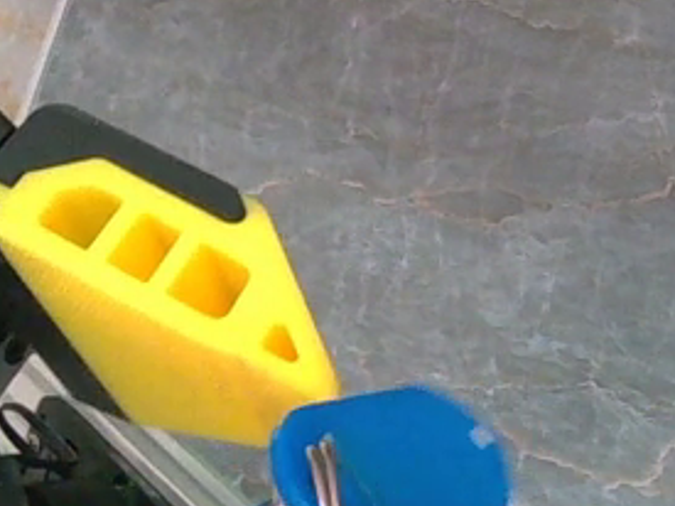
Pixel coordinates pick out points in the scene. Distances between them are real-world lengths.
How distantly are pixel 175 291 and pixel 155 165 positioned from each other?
0.074ft

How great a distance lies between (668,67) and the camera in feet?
1.304

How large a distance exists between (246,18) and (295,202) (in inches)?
4.65

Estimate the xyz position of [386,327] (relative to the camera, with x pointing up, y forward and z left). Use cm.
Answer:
(-3.7, 47.4, -2.4)

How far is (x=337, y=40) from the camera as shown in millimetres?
510

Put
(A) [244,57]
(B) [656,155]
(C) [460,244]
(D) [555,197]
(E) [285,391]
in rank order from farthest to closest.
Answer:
1. (A) [244,57]
2. (C) [460,244]
3. (D) [555,197]
4. (B) [656,155]
5. (E) [285,391]

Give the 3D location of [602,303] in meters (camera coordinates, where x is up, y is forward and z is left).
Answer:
(-0.021, 0.407, -0.113)

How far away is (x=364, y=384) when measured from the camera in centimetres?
48.0

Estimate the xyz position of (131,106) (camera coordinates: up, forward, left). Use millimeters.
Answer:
(93, 610, 131)

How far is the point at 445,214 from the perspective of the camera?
45.9 cm

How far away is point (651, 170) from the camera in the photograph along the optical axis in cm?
39.8

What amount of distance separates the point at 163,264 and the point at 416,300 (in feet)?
1.078

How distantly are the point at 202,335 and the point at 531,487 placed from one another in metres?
0.315

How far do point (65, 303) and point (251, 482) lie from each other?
386 mm

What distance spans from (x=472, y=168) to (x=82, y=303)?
0.323m

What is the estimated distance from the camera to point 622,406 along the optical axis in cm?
39.8

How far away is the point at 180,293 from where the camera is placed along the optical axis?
0.143 metres

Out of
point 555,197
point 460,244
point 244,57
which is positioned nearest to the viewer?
point 555,197

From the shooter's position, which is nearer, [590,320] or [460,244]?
[590,320]

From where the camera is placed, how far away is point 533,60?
436mm

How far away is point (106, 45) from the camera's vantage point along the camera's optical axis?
0.632 m

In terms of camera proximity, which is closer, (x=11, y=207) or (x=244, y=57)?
(x=11, y=207)

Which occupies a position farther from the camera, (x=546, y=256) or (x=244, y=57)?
(x=244, y=57)
